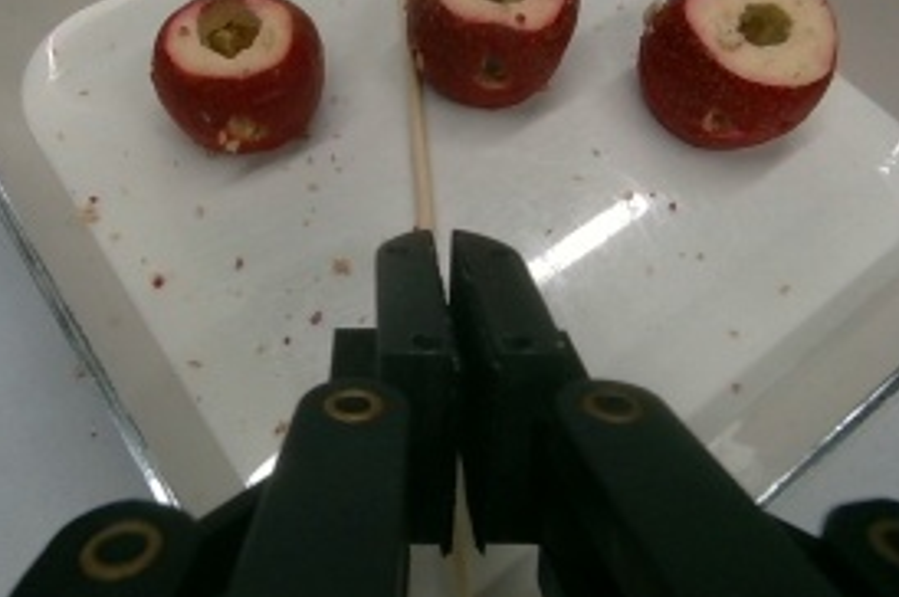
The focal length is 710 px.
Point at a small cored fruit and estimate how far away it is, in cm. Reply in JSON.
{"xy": [237, 47], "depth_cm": 12.4}
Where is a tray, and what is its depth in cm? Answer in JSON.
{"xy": [766, 277], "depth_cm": 11.8}
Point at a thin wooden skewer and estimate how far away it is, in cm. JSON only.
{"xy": [421, 178], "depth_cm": 12.5}
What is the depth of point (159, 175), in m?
0.127
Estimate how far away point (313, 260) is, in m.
0.119
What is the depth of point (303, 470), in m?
0.060
